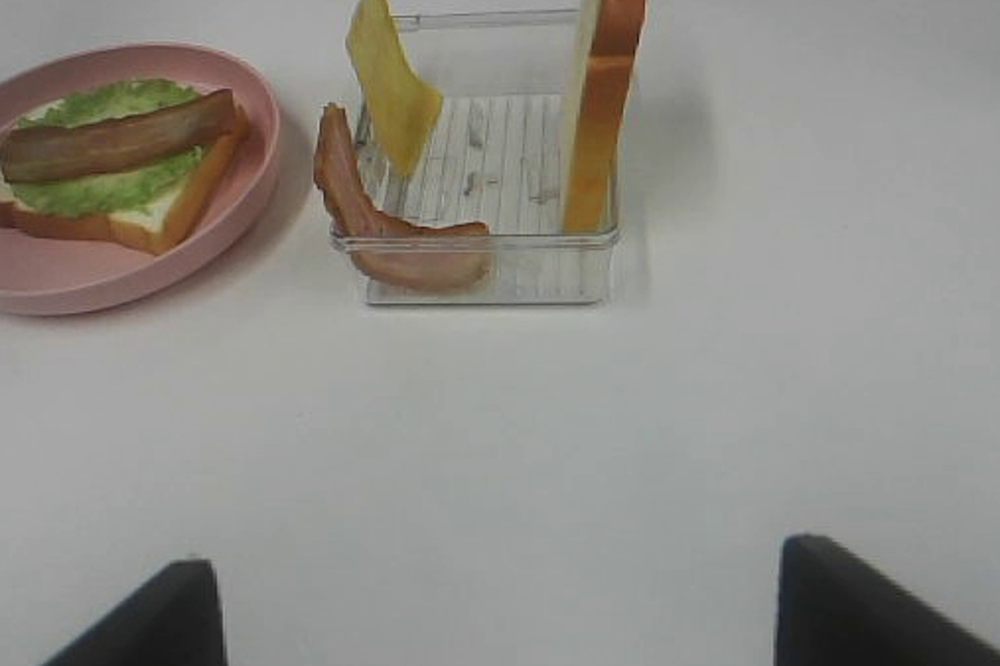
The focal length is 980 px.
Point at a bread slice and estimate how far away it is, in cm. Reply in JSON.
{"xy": [158, 227], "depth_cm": 49.2}
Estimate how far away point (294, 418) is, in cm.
44.0
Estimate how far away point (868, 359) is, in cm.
44.0
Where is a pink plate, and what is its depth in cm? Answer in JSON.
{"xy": [4, 268], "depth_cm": 50.6}
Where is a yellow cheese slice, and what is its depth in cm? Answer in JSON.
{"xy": [403, 105], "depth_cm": 54.3}
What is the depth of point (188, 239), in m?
0.51
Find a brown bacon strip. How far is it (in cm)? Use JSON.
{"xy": [36, 154], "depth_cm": 51.5}
